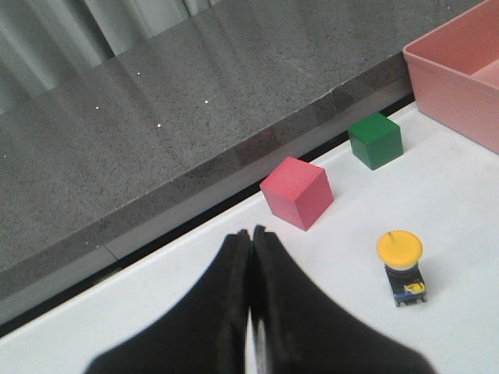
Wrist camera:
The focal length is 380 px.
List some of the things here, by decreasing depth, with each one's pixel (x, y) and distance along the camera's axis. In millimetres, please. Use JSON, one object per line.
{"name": "pink bin", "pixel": [454, 68], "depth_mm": 556}
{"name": "green cube", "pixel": [375, 139], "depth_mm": 485}
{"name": "pink cube", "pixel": [298, 192], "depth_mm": 450}
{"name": "yellow and black bottle", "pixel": [401, 252], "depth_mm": 334}

